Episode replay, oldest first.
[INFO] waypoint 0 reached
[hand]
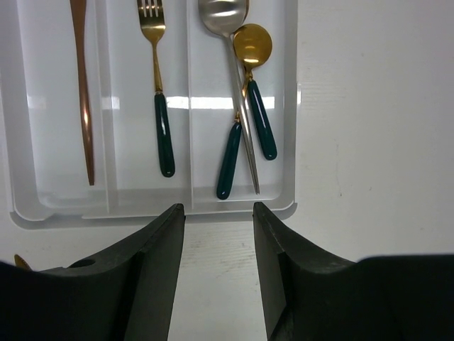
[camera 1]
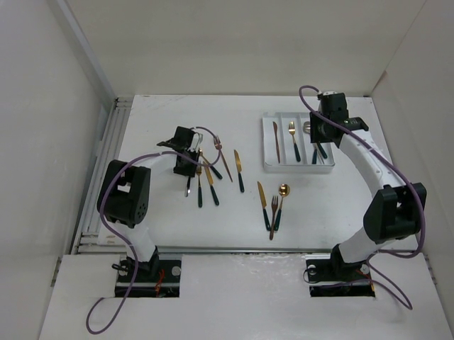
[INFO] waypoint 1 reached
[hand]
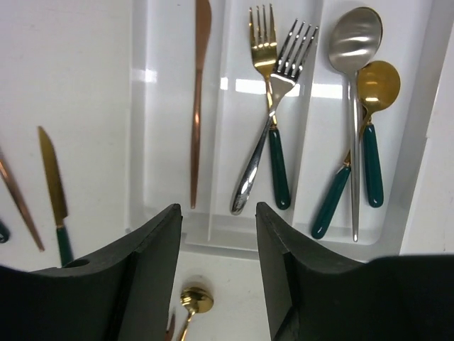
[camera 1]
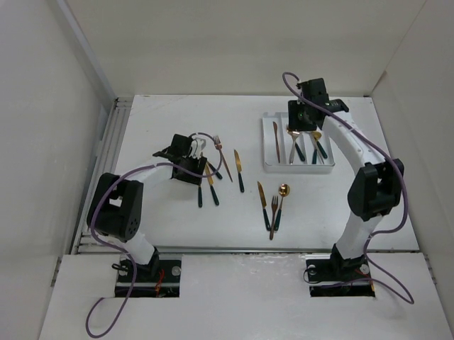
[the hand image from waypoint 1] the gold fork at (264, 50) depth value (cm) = 26.0
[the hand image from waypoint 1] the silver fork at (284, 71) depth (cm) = 26.4
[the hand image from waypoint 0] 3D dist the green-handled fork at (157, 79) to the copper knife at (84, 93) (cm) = 7.3
